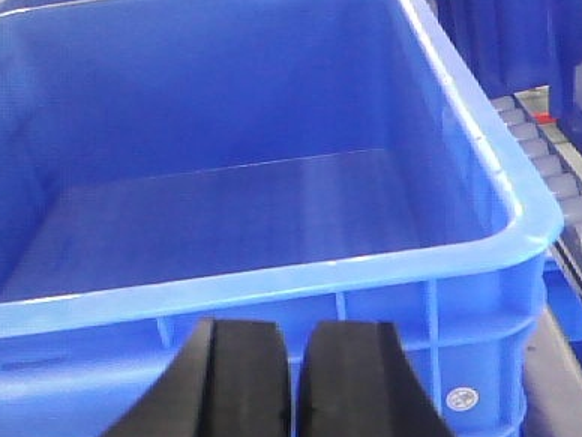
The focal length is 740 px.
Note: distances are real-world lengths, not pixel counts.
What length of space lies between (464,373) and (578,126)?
43.4cm

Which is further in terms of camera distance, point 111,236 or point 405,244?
point 111,236

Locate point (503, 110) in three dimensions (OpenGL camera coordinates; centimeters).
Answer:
(19.8, 10.1, -69.6)

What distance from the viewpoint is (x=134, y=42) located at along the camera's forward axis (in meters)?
0.578

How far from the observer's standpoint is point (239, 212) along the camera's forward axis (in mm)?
568

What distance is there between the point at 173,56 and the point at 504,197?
406 millimetres

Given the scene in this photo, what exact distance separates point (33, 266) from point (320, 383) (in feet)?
1.568

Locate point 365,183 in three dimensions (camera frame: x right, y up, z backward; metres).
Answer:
(0.058, 0.027, -0.579)

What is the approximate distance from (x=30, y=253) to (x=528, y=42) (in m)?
0.460

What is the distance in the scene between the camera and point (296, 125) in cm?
61.7

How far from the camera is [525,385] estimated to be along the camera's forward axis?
0.385 meters

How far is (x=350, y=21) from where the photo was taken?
1.866ft

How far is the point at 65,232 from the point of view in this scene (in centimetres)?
57.4

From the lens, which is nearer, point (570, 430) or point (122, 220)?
point (570, 430)

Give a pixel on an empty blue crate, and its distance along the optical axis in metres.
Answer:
(183,289), 0.204 metres

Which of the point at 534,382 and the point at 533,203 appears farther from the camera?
the point at 534,382

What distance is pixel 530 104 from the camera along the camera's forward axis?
69.5cm

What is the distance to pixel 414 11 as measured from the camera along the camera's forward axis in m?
0.434
